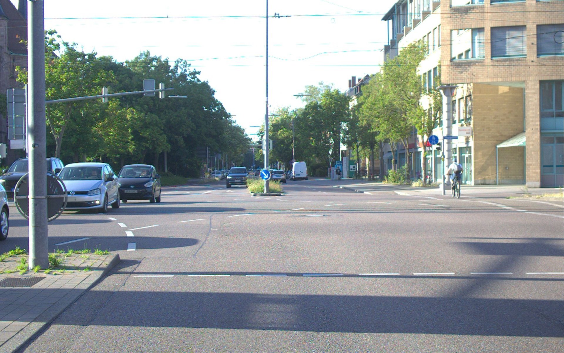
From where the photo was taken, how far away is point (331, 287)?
11.6m

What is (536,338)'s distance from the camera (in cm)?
842

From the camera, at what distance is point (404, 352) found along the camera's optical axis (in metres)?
7.87

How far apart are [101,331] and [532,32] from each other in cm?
5904

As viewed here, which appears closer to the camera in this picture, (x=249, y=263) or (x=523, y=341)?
(x=523, y=341)

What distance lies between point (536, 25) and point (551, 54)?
2044mm

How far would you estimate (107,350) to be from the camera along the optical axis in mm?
7968

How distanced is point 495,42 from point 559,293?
5570cm

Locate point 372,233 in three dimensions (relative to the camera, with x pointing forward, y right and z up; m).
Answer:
(19.04, 1.74, -1.13)

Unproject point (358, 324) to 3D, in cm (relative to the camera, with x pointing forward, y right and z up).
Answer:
(905, 70, -136)

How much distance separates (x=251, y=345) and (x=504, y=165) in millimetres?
69475

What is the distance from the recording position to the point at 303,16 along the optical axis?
1134 inches

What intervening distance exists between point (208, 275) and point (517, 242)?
6.66m

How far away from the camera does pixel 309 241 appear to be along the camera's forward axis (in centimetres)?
1741

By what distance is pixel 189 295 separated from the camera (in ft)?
36.2

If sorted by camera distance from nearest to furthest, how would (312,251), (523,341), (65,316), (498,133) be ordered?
(523,341) < (65,316) < (312,251) < (498,133)

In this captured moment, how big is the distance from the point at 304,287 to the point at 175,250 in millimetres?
5157

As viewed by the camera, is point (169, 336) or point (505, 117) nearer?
point (169, 336)

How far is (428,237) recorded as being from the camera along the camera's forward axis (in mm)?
18092

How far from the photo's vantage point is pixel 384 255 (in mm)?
14920

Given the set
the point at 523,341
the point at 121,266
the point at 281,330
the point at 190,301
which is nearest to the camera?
the point at 523,341

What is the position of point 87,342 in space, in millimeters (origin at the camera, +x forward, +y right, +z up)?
(8261, -1581, -1379)

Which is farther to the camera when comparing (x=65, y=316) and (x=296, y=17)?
(x=296, y=17)
